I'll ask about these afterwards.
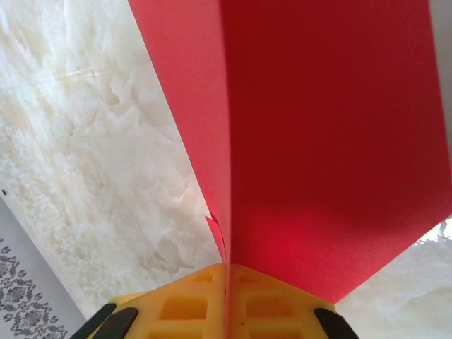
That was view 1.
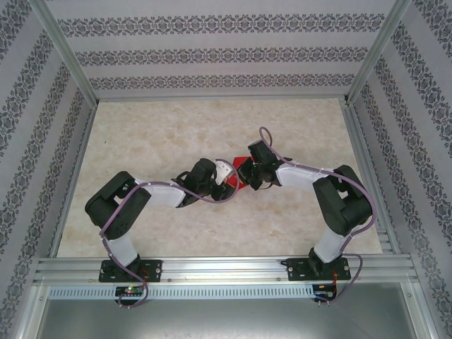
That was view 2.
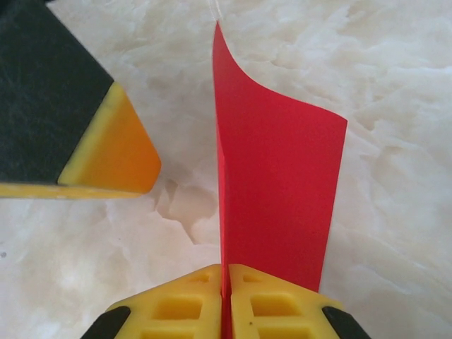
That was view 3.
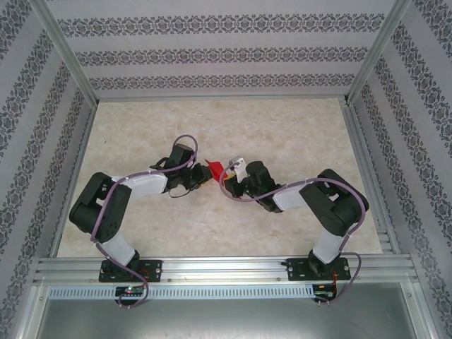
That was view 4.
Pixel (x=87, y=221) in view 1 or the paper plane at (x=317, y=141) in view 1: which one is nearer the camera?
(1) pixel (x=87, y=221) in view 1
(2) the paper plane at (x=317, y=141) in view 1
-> (2)
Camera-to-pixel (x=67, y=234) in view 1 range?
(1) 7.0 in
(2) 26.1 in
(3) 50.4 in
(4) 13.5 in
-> (4)
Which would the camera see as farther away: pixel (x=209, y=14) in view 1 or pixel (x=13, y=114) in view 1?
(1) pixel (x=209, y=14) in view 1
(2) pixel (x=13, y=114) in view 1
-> (2)
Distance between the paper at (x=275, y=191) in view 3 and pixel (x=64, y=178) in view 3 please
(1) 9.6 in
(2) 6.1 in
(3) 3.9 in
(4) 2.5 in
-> (3)
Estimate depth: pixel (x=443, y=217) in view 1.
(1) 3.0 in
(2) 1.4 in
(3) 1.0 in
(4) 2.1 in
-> (1)
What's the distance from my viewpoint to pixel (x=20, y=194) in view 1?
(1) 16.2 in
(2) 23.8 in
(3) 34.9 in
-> (1)
